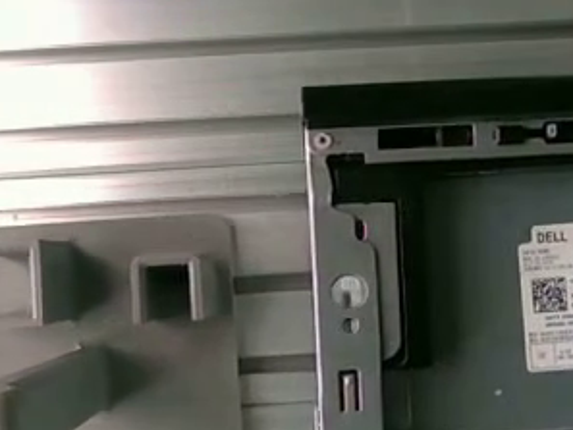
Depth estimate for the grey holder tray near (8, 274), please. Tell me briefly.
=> 37.8 cm.
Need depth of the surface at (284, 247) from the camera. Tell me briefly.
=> Depth: 37.9 cm.
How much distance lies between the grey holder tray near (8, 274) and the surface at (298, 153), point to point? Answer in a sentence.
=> I get 15.3 cm.
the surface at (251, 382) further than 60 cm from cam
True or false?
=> false
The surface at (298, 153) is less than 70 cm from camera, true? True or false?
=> true
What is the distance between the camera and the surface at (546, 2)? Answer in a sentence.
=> It's about 38.0 cm away.
